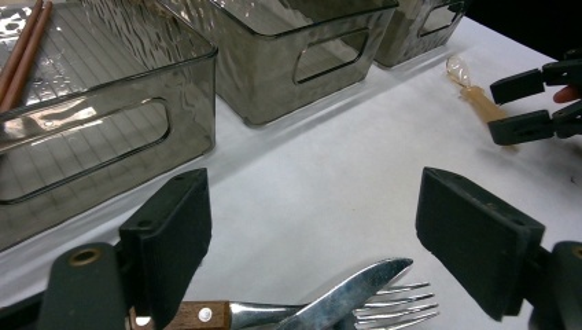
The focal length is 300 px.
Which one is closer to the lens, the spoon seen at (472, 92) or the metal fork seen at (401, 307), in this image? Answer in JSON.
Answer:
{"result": "metal fork"}
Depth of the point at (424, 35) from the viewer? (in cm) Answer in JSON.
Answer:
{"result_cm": 33.4}
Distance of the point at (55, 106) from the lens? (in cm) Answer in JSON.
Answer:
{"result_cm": 11.8}
